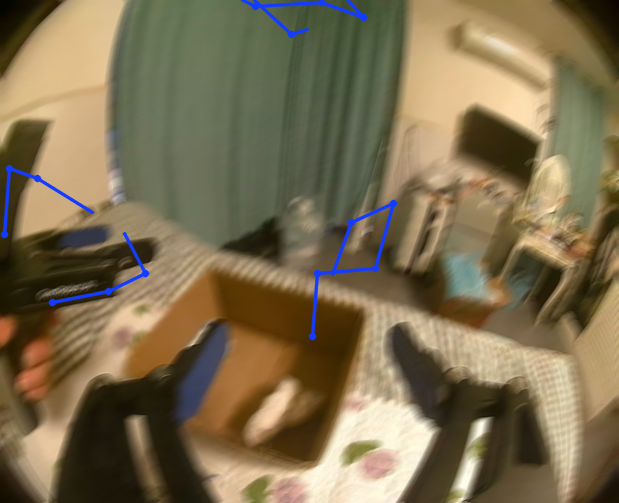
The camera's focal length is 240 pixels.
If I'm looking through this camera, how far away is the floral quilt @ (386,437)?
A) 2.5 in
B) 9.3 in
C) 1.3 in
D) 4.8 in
B
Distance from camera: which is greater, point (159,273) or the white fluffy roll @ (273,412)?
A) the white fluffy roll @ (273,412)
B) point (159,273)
B
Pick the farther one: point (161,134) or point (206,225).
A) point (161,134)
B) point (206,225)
B
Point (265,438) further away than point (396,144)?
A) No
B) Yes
A
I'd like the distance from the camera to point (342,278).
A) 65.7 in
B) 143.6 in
A
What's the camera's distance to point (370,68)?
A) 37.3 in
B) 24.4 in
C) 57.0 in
C
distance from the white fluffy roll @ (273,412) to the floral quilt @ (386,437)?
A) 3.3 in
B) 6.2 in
B
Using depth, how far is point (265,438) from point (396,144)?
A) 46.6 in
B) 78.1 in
B
